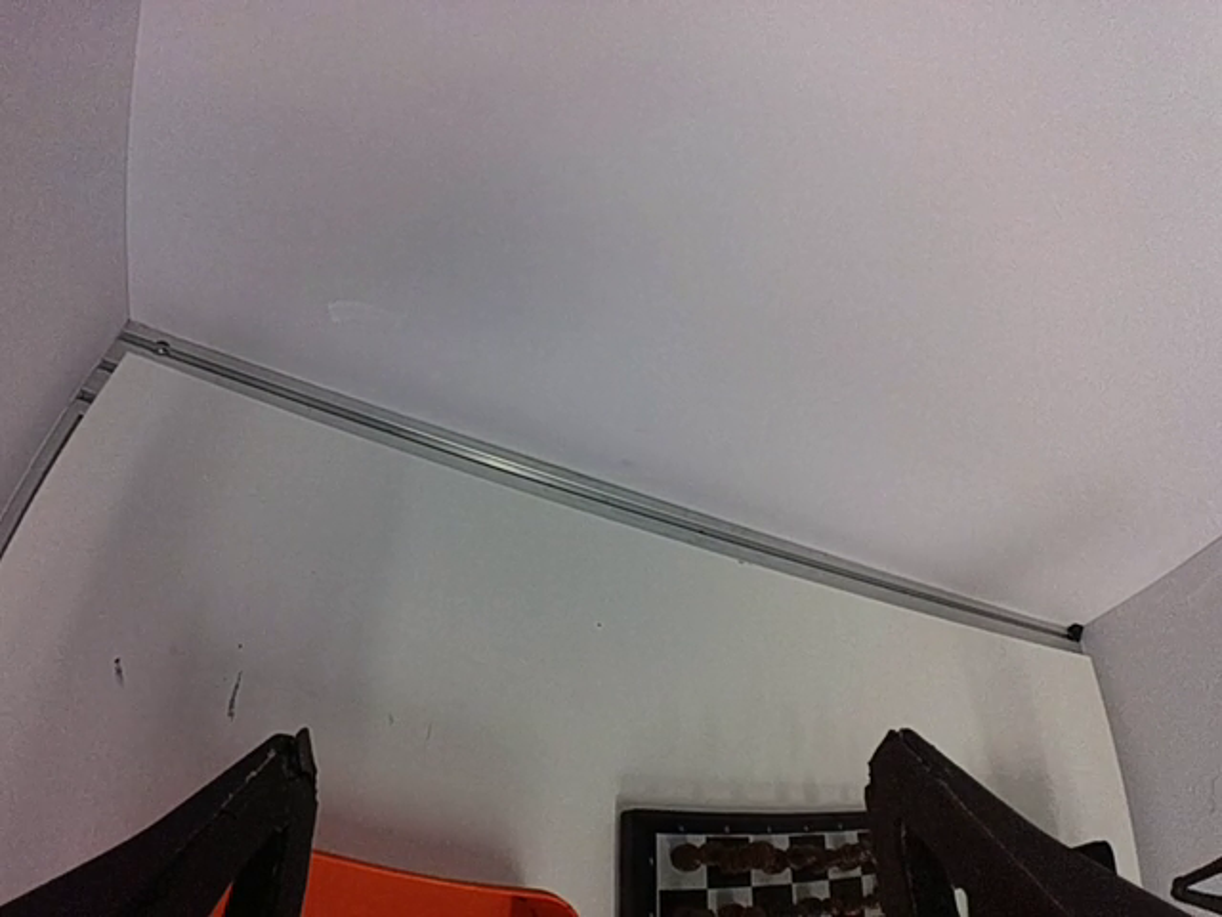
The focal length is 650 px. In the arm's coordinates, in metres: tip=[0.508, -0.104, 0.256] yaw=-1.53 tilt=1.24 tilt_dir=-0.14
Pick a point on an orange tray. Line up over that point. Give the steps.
Orange tray: pixel (384, 889)
Where the gripper would land: (374, 864)
Offset right in the image ~ 0.016 m
Offset up in the image ~ -0.007 m
Image right, in the arm's axes = (cos(yaw), sin(yaw)) = (cos(-1.53), sin(-1.53)) = (0.041, -0.999)
Image up, in the arm's axes = (-sin(yaw), cos(yaw)) = (0.999, 0.041)
Move = offset right * image right + offset up * image up = 0.016 * (0.041, -0.999) + (-0.007) * (0.999, 0.041) = (-0.006, -0.016) m
Goal = tip + move = (0.508, -0.104) + (-0.006, -0.016) = (0.502, -0.120) m
Length of the move = sqrt((-0.006)**2 + (-0.016)**2) = 0.017 m
Lined up to begin with (within 0.02 m)? 0.017 < 0.02, so yes
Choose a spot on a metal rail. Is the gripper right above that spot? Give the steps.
Metal rail: pixel (575, 488)
Where the gripper would land: (374, 864)
Offset right in the image ~ 0.111 m
Offset up in the image ~ 0.282 m
Image right, in the arm's axes = (cos(yaw), sin(yaw)) = (cos(-1.53), sin(-1.53)) = (0.041, -0.999)
Image up, in the arm's axes = (-sin(yaw), cos(yaw)) = (0.999, 0.041)
Move = offset right * image right + offset up * image up = 0.111 * (0.041, -0.999) + 0.282 * (0.999, 0.041) = (0.286, -0.099) m
Goal = tip + move = (0.508, -0.104) + (0.286, -0.099) = (0.794, -0.203) m
Length of the move = sqrt(0.286**2 + (-0.099)**2) = 0.303 m
Lined up (within 0.02 m)? 0.303 >= 0.02, so no
